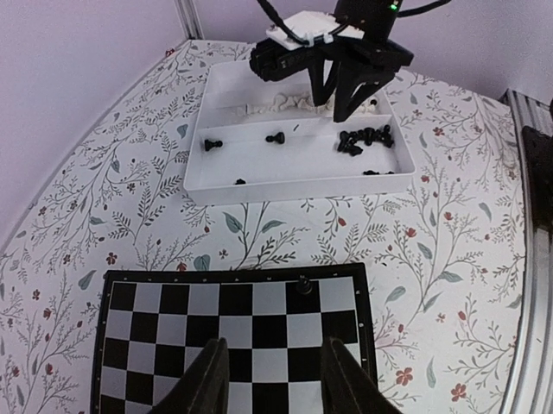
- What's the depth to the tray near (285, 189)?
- The tray near (285, 189) sits about 0.326 metres away.
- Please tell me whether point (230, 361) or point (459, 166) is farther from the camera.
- Probably point (459, 166).
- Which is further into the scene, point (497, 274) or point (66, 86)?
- Point (66, 86) is the farther one.
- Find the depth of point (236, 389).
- Its depth is about 0.223 metres.
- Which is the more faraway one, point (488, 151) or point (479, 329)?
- Looks like point (488, 151).
